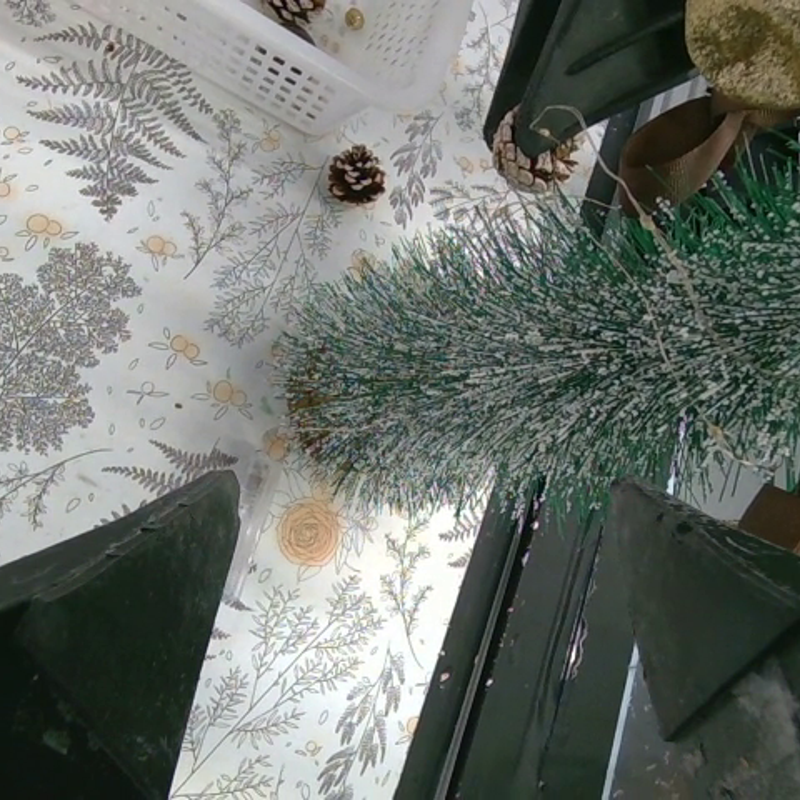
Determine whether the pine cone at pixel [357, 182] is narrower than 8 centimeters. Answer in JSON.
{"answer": true}
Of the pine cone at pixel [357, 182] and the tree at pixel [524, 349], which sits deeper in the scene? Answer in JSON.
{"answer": "pine cone"}
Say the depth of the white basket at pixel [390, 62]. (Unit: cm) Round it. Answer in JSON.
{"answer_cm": 41}
